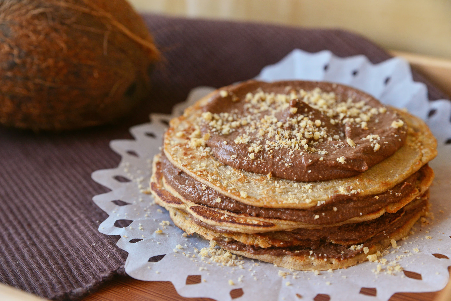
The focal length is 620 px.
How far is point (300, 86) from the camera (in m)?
0.353
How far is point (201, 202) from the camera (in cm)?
28.4
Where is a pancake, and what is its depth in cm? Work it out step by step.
Position in the image: (296, 173)
Opposite edges: (154, 166), (431, 179)
Span in the image = √((431 - 154)² + (179 - 166)²) = 277 px
Actual span ≈ 12.9 cm
Depth = focal length · actual span / span in the image = 620 · 12.9 / 277 = 28.9 cm
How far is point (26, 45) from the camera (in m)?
0.345
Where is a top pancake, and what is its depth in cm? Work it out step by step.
Position in the image: (282, 187)
Opposite edges: (168, 158), (429, 160)
Span in the image = √((429 - 168)² + (160 - 158)²) = 261 px
Actual span ≈ 12.1 cm
Depth = focal length · actual span / span in the image = 620 · 12.1 / 261 = 28.7 cm
